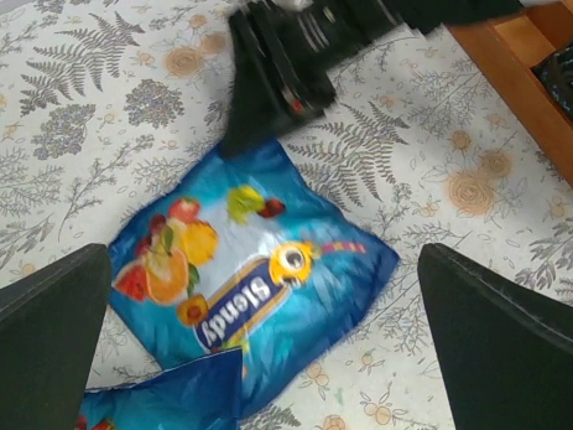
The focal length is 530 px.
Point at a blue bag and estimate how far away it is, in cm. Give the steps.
Pixel: (248, 272)
Endpoints: (151, 354), (325, 200)
Apparent size = √((325 − 151)² + (354 − 200)²) = 232 px
Actual size ≈ 18.4 cm
Depth = focal length × actual size ÷ apparent size = 530 × 18.4 ÷ 232 = 42.0 cm
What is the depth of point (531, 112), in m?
0.499
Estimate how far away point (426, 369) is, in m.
0.415
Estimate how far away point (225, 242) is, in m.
0.422
